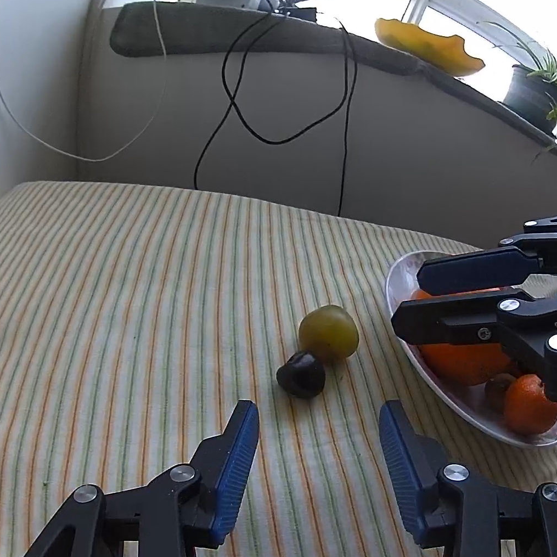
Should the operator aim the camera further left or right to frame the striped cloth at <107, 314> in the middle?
left
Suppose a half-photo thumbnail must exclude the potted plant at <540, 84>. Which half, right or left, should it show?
left
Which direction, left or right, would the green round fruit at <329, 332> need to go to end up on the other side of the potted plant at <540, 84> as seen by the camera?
right
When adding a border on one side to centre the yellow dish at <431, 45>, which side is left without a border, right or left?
left
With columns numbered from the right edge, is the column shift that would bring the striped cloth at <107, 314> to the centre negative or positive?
negative
